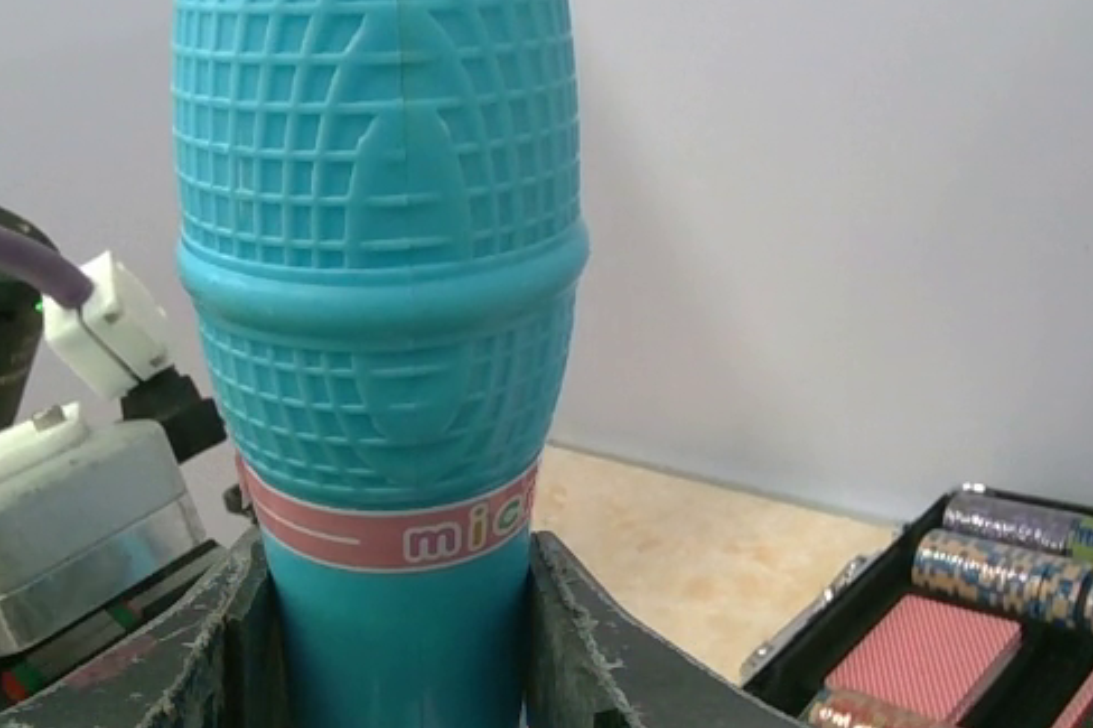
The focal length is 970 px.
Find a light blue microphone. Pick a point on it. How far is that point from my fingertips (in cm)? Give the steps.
Where the fingertips would meet: at (411, 553), depth ~ 14.9 cm
Light blue microphone: at (375, 54), depth ~ 8.5 cm
Forward = object depth - fingertip depth = 8.5 - 14.9 = -6.4 cm
Right of the fingertips ~ -0.1 cm
Down from the fingertips ~ -5.2 cm
Straight-line distance = sqrt(forward**2 + right**2 + down**2) = sqrt((-6.4)**2 + (-0.1)**2 + (-5.2)**2) = 8.2 cm
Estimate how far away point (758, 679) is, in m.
0.501
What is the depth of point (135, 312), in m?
0.174
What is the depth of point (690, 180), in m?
0.695
